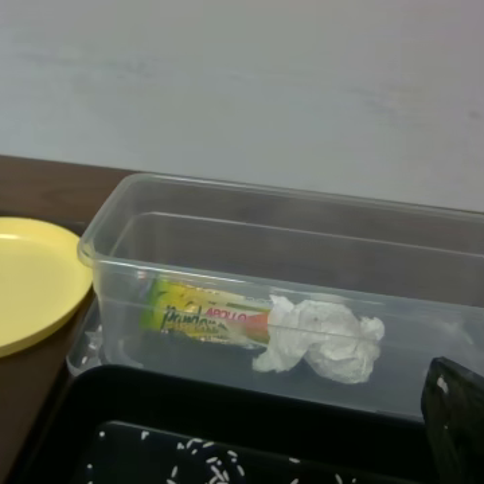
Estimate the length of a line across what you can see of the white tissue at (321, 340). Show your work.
Actual size ≈ 6.5 cm
Edges: (269, 333), (378, 348)
Size in the image = √((378 - 269)² + (348 - 333)²) = 110 px
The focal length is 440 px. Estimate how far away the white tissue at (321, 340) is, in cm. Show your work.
Depth = focal length × actual size / size in the image = 440 × 6.5 / 110 = 26.0 cm
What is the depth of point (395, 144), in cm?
56.9
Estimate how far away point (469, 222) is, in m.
0.333
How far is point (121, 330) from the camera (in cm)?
28.4
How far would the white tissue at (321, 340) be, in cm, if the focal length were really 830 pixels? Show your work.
Depth = focal length × actual size / size in the image = 830 × 6.5 / 110 = 49.0 cm
